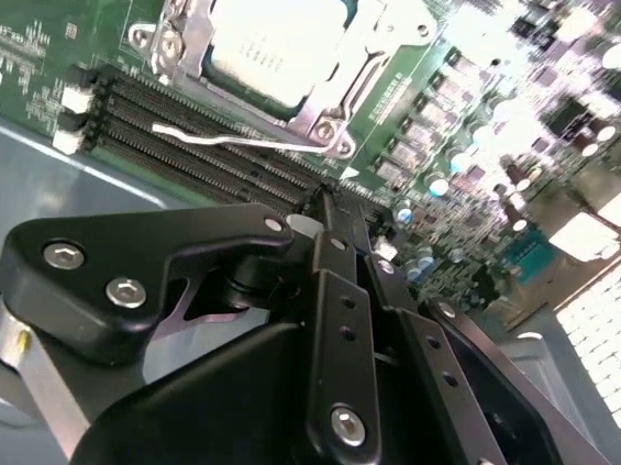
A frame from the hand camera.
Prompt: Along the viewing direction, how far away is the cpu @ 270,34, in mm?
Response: Approx. 162 mm

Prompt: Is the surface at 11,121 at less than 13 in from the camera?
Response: Yes

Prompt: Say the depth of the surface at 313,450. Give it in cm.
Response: Approx. 6.0 cm

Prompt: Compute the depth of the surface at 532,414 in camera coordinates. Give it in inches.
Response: Approx. 3.7 in

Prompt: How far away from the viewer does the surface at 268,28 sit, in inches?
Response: Approx. 6.3 in

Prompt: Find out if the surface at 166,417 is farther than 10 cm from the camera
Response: No

